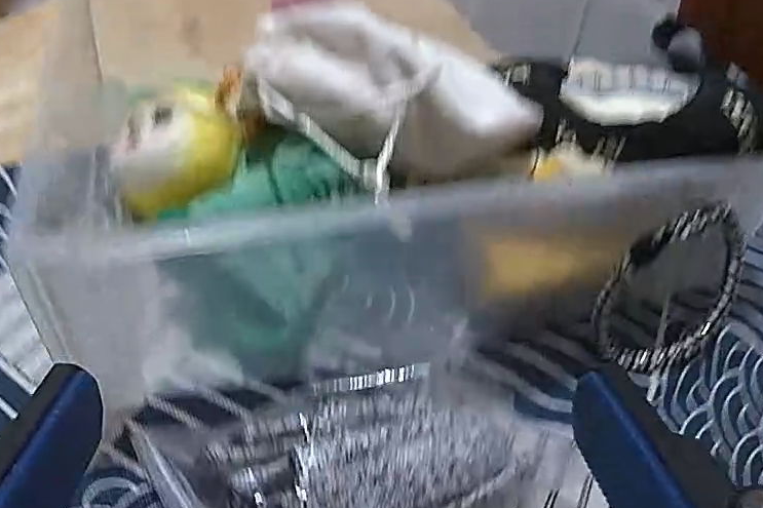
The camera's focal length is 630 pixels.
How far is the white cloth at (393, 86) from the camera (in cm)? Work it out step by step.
Real span ≈ 4.2 cm
Endpoints: (361, 158), (417, 33)
Span in the image = √((417 − 361)² + (158 − 33)²) = 137 px
Depth = focal length × real span / span in the image = 630 × 4.2 / 137 = 19.3 cm
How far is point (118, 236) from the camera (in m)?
0.128
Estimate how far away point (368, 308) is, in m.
0.168
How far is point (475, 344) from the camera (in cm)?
20.0
